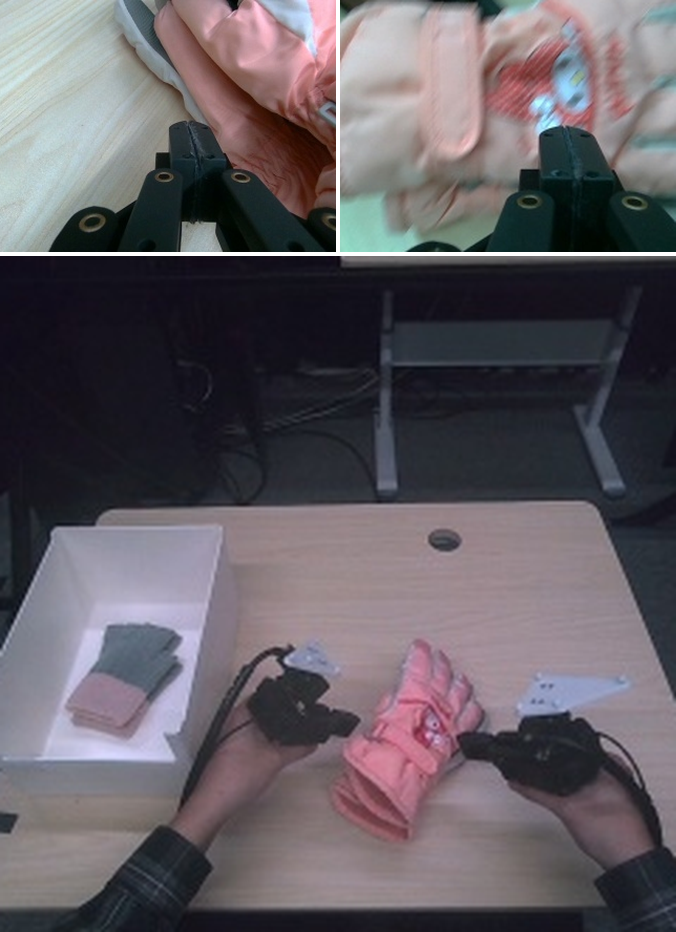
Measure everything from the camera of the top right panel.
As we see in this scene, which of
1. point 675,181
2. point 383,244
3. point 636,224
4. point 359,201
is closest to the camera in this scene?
point 636,224

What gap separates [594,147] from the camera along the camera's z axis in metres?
0.088

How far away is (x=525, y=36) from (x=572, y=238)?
8.8cm

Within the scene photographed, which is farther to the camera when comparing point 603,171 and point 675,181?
point 675,181

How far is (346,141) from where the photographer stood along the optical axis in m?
0.126

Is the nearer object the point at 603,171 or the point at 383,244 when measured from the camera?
the point at 603,171

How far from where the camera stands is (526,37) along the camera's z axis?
0.133 m

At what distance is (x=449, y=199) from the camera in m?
0.156

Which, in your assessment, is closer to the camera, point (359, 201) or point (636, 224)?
point (636, 224)

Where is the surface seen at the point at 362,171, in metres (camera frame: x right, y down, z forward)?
(-0.054, 0.017, 0.120)

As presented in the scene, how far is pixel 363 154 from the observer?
0.403ft

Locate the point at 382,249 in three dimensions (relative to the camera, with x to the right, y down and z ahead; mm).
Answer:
(-74, 73, 188)

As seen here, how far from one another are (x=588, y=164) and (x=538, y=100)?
0.203 feet

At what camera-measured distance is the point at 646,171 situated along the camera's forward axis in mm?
120

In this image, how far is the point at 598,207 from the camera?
74mm

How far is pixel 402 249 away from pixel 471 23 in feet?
0.441

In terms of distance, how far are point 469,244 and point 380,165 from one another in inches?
3.15

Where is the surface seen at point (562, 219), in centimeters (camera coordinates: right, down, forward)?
(1.4, 2.3, 7.5)

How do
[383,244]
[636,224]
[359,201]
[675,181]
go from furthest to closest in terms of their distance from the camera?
[359,201], [383,244], [675,181], [636,224]

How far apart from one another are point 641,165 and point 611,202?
0.197 ft

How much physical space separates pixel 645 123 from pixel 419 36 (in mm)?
102

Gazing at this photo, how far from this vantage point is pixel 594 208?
7.4cm

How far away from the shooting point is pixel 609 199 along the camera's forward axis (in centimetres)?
7.0
